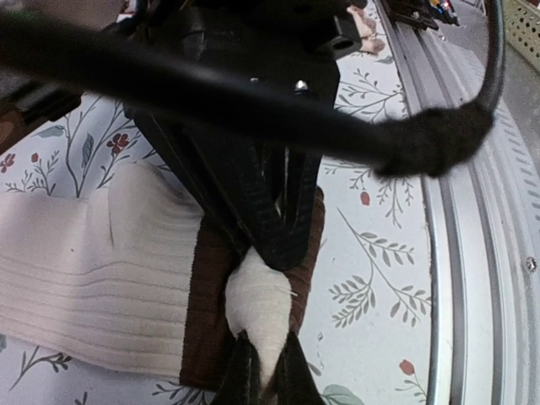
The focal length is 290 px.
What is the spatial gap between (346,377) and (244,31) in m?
0.13

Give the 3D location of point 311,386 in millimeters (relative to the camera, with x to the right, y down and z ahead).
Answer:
(11, 47, 60)

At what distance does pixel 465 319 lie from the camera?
0.370ft

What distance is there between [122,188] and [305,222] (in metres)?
0.08

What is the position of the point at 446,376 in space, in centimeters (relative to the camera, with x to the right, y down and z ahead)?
(8.4, 8.3, 9.9)

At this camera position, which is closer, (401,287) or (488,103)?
(488,103)

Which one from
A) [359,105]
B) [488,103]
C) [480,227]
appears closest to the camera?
[488,103]

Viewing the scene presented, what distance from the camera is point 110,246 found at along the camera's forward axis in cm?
11.3

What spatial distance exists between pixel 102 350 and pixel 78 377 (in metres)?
0.02

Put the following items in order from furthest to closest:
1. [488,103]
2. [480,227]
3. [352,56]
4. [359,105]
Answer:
1. [352,56]
2. [359,105]
3. [480,227]
4. [488,103]

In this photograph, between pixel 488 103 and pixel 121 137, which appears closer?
pixel 488 103

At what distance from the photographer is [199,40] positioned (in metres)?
0.07

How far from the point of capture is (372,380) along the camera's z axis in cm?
10.0

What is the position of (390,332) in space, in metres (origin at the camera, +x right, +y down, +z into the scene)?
(0.055, 0.060, 0.111)

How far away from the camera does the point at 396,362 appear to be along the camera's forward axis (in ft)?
0.34

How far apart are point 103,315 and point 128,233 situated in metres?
0.04

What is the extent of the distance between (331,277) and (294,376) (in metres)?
0.06

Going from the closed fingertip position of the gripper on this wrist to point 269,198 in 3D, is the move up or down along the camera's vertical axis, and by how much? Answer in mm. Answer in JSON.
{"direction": "up", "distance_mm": 52}

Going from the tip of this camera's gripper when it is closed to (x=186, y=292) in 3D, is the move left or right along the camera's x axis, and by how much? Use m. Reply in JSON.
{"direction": "left", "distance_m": 0.033}

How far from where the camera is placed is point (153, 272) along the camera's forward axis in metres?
0.11

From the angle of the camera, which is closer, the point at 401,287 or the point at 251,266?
the point at 251,266

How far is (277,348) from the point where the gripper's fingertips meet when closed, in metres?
0.02

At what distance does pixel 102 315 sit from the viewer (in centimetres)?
10.3

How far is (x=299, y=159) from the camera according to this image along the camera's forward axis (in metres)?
0.11

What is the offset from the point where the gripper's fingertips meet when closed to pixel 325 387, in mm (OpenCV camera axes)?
(23, 25, 5)

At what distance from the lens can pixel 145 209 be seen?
0.12 metres

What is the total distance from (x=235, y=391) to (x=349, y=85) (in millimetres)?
203
